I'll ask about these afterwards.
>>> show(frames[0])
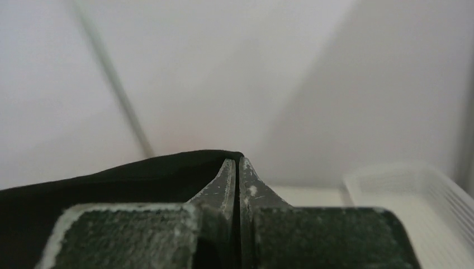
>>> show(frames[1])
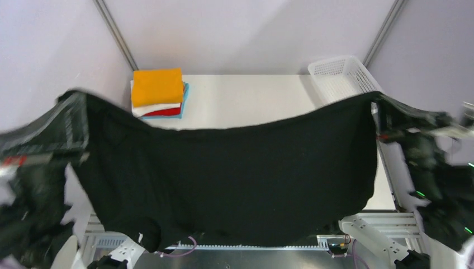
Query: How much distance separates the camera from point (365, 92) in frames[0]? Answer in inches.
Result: Around 27.8 inches.
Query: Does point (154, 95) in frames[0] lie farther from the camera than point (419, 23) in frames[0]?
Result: Yep.
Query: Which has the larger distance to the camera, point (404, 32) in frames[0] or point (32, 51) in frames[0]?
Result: Point (32, 51) in frames[0].
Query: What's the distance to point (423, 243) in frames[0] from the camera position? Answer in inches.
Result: Around 25.1 inches.
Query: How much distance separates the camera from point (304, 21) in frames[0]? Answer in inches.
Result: Around 26.3 inches.
